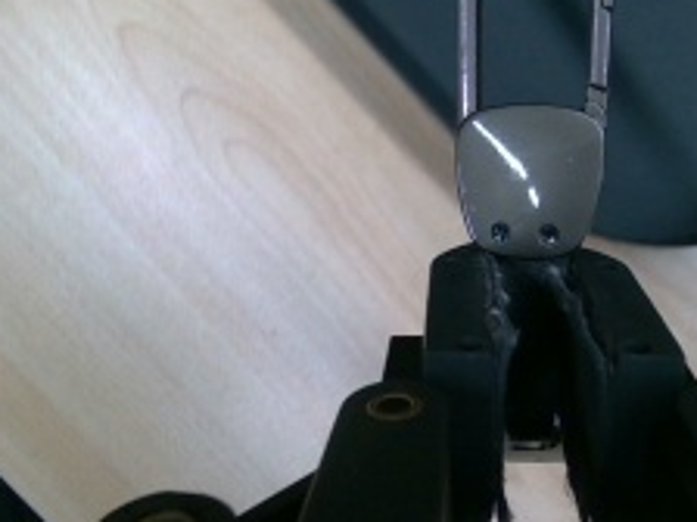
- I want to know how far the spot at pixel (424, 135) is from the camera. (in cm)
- About 23 centimeters.
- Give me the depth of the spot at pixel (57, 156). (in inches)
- About 10 inches.
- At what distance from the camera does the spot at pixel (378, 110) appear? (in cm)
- About 23 centimeters.
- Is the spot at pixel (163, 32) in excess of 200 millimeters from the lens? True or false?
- True.
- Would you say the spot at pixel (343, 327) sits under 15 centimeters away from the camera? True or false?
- False.
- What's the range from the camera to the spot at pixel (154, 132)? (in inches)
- About 10 inches.
